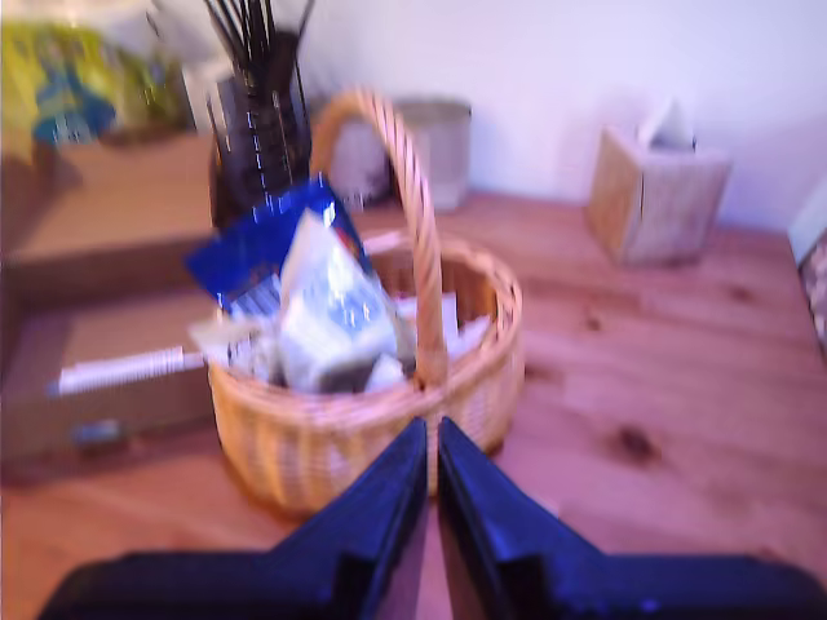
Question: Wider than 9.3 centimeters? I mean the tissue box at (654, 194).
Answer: yes

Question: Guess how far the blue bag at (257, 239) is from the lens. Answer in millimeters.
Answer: 372 millimeters

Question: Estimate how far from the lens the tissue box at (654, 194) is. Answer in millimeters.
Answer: 599 millimeters

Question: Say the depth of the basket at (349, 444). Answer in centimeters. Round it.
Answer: 33 centimeters

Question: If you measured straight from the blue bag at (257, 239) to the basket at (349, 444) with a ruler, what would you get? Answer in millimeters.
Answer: 143 millimeters

